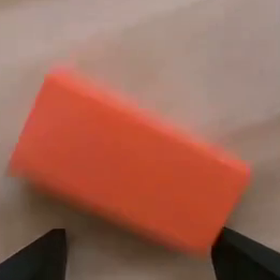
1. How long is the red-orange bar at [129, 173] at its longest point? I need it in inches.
Somewhere around 2.3 in.
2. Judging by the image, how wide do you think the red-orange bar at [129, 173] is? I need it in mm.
Something like 29 mm.
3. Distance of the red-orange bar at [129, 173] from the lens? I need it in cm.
The depth is 9.0 cm.
